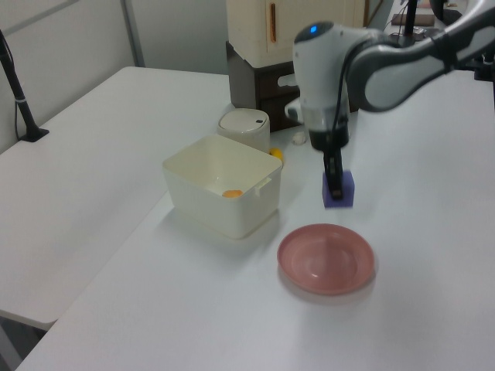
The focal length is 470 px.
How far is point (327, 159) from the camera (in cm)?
90.7
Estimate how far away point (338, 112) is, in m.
0.846
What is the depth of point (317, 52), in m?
0.781
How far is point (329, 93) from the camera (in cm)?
82.4
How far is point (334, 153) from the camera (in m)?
0.899
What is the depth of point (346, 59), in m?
0.800
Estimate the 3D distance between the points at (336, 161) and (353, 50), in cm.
21.6
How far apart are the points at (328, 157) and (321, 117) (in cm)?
9.0
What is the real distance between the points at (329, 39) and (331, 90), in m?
0.090
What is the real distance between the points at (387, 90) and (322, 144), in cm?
19.7
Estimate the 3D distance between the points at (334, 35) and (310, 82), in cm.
8.6
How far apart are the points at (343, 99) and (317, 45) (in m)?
0.118
